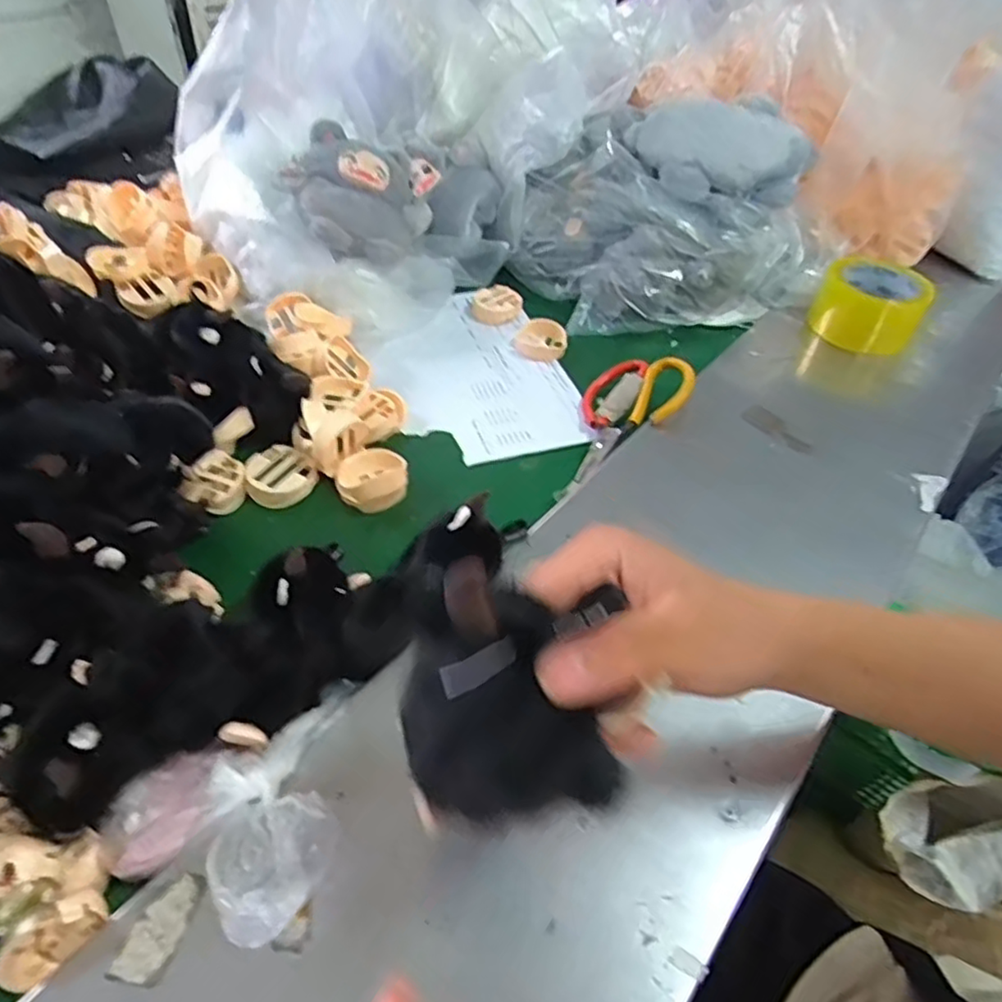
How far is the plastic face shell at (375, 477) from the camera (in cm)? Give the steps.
Edge pixels: (333, 479), (408, 479)
Actual size ≈ 6.5 cm
Apparent size = 408 - 333 = 75 px
Focal length ≈ 650 px
Distance from the camera = focal length · actual size / apparent size = 650 · 6.5 / 75 = 56.3 cm
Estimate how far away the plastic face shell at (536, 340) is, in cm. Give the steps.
Edge pixels: (512, 341), (567, 341)
Actual size ≈ 6.2 cm
Apparent size = 567 - 512 = 55 px
Distance from the camera = focal length · actual size / apparent size = 650 · 6.2 / 55 = 73.3 cm
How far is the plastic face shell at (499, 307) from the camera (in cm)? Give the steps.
Edge pixels: (469, 305), (523, 305)
Actual size ≈ 6.4 cm
Apparent size = 523 - 469 = 54 px
Distance from the camera = focal length · actual size / apparent size = 650 · 6.4 / 54 = 77.0 cm
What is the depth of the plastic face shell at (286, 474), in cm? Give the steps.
Edge pixels: (244, 477), (319, 477)
Actual size ≈ 6.4 cm
Apparent size = 319 - 244 = 75 px
Distance from the camera = focal length · actual size / apparent size = 650 · 6.4 / 75 = 55.5 cm
